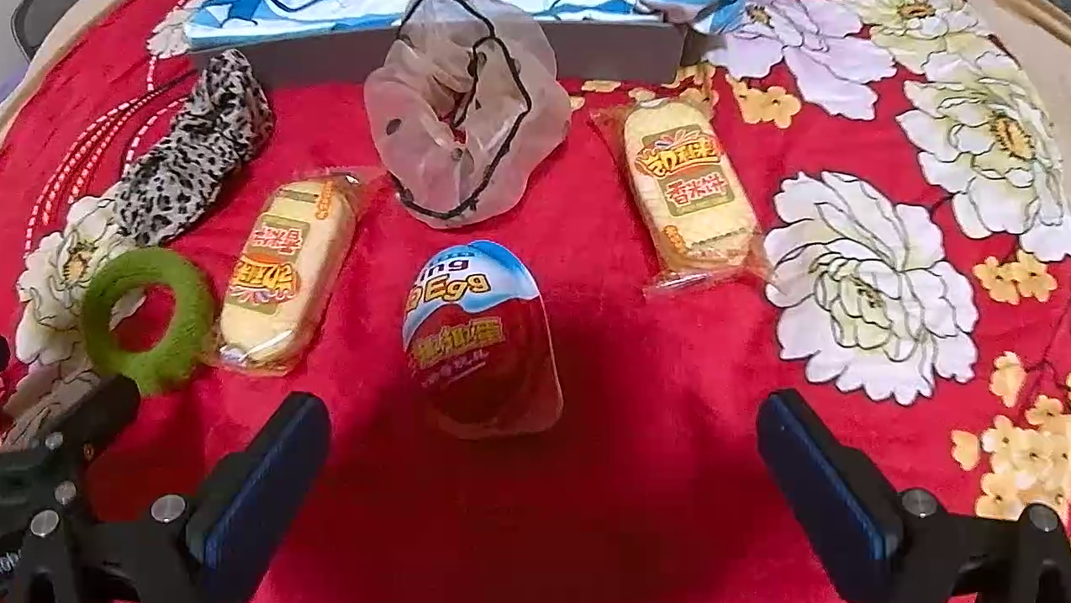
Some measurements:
### Up or down in the image: which way must the box located at (602, 48) move to reach the egg? Format: JSON
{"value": "down"}

### The egg wider than 0.02 meters? Format: JSON
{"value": true}

### For the egg to reach the box located at (602, 48), which depth direction relative to the camera is needed: farther or closer? Format: JSON
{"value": "farther"}

